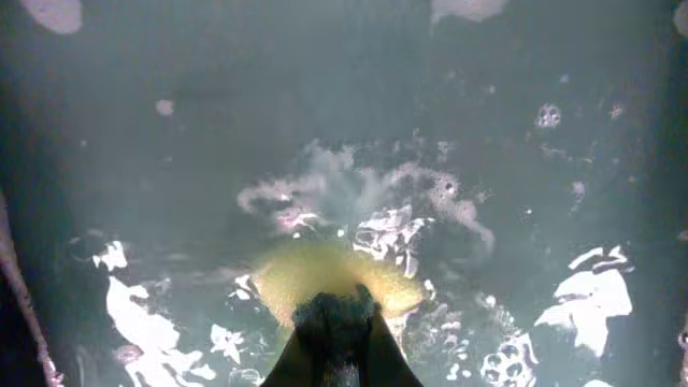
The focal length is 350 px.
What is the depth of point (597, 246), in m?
0.090
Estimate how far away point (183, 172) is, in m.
0.086
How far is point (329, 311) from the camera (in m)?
0.094
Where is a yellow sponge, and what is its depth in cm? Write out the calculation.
Pixel: (321, 273)
Opposite edges: (253, 286), (403, 275)
Size in the image = √((403 - 253)² + (286 - 275)²) = 150 px
Actual size ≈ 4.0 cm
Distance = focal length × actual size / size in the image = 350 × 4.0 / 150 = 9.3 cm
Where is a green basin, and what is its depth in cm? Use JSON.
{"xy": [161, 65], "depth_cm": 8.0}
